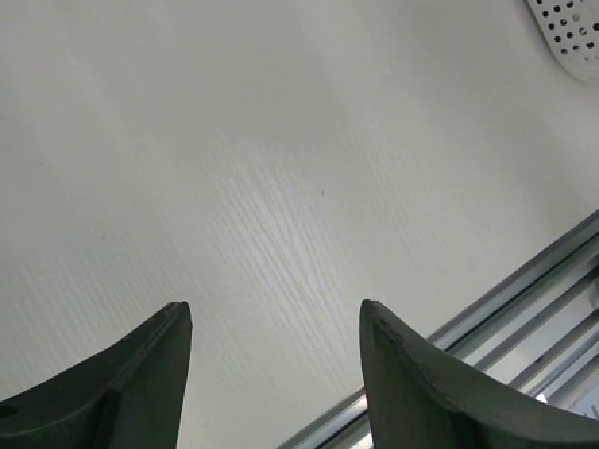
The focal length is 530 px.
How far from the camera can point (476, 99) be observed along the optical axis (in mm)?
417

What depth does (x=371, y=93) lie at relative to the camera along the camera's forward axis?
0.375 m

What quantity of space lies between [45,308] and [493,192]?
12.83 inches

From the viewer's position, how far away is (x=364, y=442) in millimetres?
349

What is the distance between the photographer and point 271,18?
351mm

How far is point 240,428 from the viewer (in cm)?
31.6

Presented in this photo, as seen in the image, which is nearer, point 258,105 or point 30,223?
point 30,223

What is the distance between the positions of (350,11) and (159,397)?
33.2 centimetres

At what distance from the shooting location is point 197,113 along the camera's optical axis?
1.062 feet

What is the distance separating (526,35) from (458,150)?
0.126 meters

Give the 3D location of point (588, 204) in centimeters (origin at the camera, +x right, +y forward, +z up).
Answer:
(24.4, 45.7, 1.7)

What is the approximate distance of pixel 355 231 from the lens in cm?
36.0

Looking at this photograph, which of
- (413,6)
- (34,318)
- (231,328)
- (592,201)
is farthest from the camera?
(592,201)

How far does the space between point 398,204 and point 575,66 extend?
0.199 metres

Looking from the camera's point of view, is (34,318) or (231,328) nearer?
(34,318)

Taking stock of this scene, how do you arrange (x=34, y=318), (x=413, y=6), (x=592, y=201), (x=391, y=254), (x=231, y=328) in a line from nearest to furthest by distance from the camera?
(x=34, y=318)
(x=231, y=328)
(x=391, y=254)
(x=413, y=6)
(x=592, y=201)

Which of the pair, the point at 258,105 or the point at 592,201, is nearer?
the point at 258,105

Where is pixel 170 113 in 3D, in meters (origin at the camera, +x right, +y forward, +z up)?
(-0.078, 0.317, 0.067)

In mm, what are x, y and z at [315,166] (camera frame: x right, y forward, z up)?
(10, 351, 38)

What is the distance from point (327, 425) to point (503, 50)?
31.9 cm

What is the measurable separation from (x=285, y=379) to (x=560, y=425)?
0.907 feet

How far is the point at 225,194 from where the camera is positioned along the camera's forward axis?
32.6 cm

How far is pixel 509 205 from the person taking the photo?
420mm
